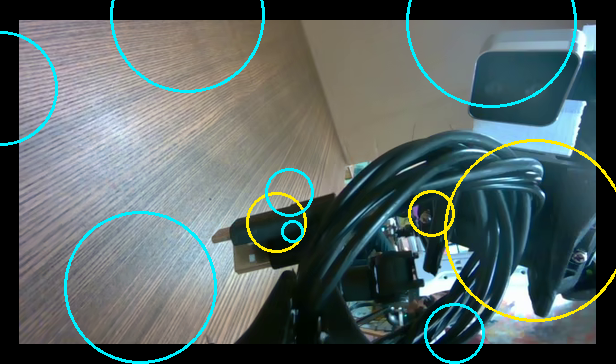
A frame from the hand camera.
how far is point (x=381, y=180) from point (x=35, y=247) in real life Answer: 6.9 inches
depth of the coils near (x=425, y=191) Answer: 3.8 inches
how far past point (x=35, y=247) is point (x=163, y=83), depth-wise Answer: 4.3 inches
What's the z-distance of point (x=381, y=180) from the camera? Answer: 3.7 inches
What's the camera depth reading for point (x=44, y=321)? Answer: 5.8 inches
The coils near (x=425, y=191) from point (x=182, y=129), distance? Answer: 9.4 inches
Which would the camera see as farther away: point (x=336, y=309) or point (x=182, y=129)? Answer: point (x=182, y=129)
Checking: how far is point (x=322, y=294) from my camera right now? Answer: 3.0 inches
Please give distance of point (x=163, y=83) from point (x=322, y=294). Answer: 10.0 inches
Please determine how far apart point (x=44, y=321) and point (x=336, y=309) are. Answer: 6.5 inches
